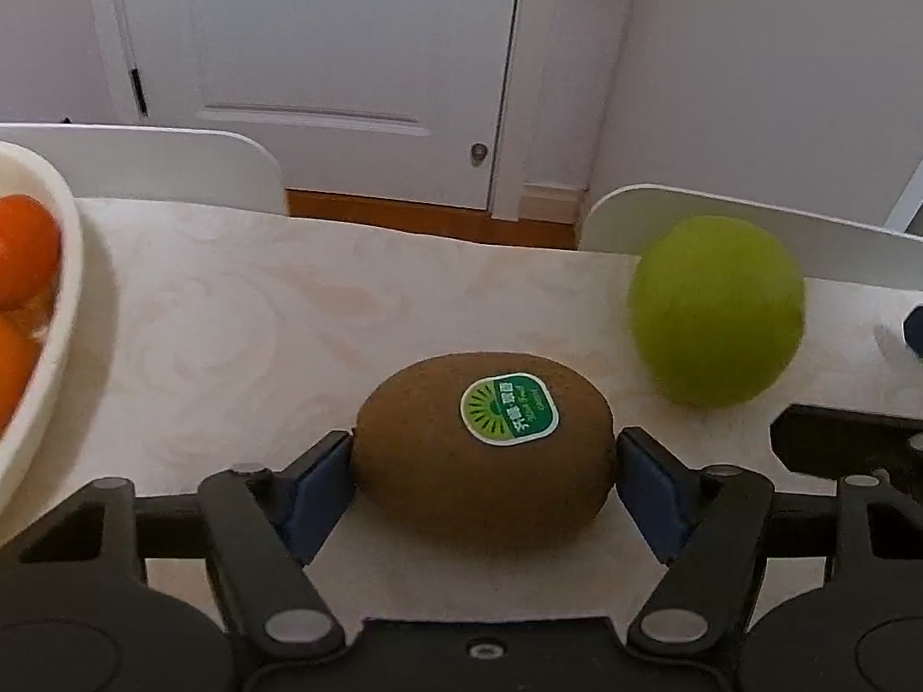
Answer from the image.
Q: If you extend the line from the brown kiwi through the green apple beyond the green apple, does it keep heading left or right horizontally?
A: right
Q: Which edge of the image, right or left, should be trimmed inward to remove the green apple while keeping the brown kiwi?
A: right
